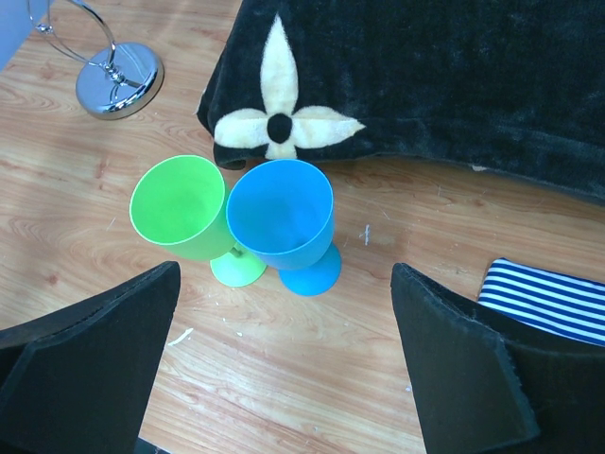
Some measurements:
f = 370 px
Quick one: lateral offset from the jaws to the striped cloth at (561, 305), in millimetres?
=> right by 268 millimetres
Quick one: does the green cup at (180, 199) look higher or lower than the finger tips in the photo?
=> higher
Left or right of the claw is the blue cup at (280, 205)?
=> left
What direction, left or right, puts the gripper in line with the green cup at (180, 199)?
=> left
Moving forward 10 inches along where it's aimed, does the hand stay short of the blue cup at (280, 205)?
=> no
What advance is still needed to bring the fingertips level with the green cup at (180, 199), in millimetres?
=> about 168 millimetres
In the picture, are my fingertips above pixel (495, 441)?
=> yes
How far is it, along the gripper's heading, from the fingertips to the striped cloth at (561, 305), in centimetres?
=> about 9.3 centimetres
